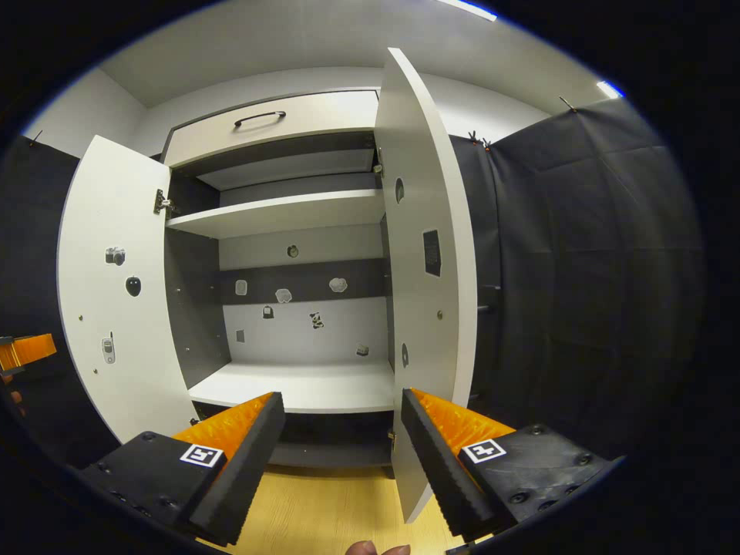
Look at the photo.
Question: Is it more than 0.9 metres from the camera to the back panel at [307, 324]?
[a] No
[b] Yes
Answer: a

Question: Can you tell if the spot at [417, 202] is closer to the camera than the spot at [365, 129]?
[a] No
[b] Yes
Answer: b

Question: Say the depth of the spot at [327, 350].
[a] 0.629 metres
[b] 1.130 metres
[c] 2.029 metres
Answer: a

Question: Given the spot at [243, 153] and the spot at [475, 194], return the one closer to the camera.
[a] the spot at [243, 153]
[b] the spot at [475, 194]
Answer: a

Question: What's the distance to the spot at [313, 395] from the camera position?
[a] 1.348 metres
[b] 0.748 metres
[c] 0.415 metres
[d] 2.428 metres
Answer: c

Question: I'm wondering how far the spot at [243, 153] is from the back panel at [307, 324].
[a] 0.523 metres
[b] 0.268 metres
Answer: a

